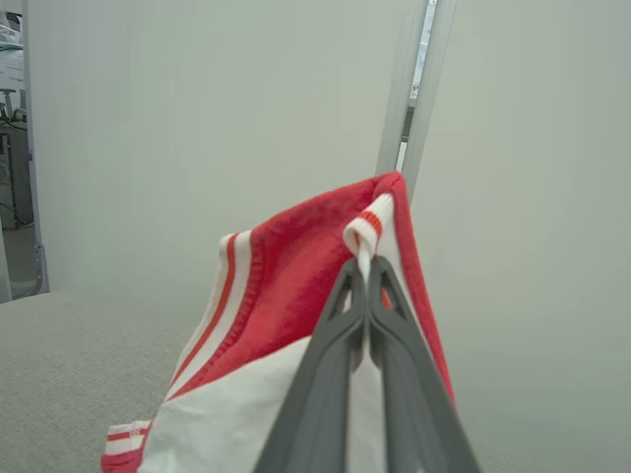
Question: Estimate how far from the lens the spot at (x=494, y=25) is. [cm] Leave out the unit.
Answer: 53.0

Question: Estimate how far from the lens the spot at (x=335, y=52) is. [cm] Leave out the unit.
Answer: 64.2

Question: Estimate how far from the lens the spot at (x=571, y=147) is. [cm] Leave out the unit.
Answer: 51.7

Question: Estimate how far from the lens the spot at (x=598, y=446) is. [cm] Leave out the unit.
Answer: 58.2

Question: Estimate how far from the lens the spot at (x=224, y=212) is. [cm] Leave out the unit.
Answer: 81.6

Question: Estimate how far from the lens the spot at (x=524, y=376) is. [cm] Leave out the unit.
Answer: 61.4

